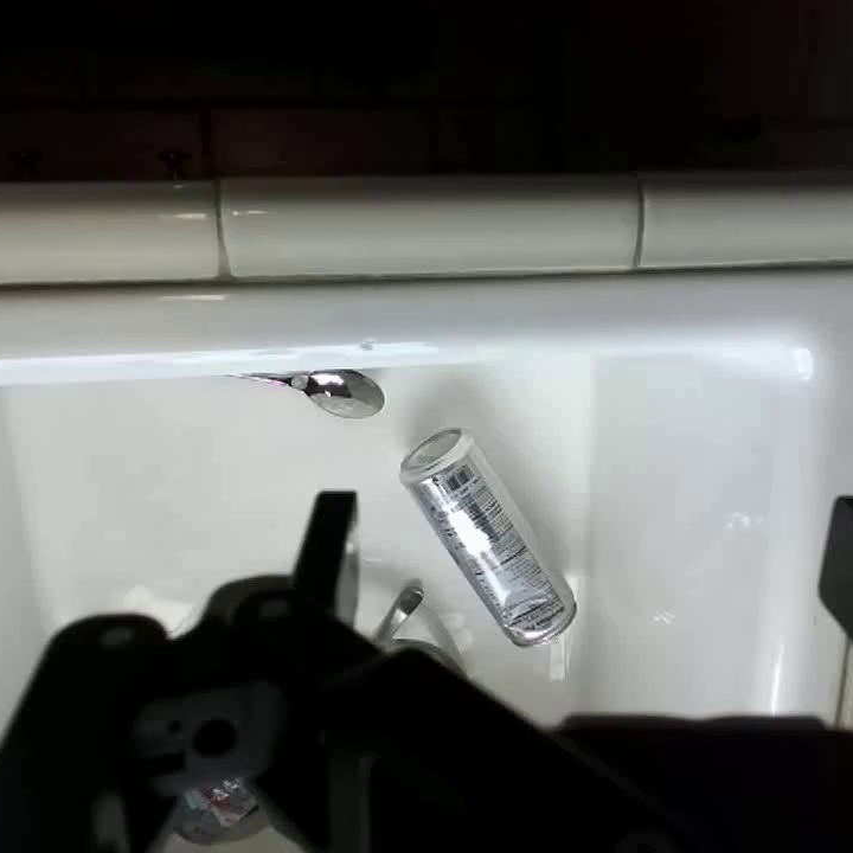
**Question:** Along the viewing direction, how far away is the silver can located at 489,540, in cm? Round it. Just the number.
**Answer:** 53

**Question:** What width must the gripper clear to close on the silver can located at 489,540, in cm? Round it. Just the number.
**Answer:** 5

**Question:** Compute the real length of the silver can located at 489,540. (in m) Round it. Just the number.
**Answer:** 0.16

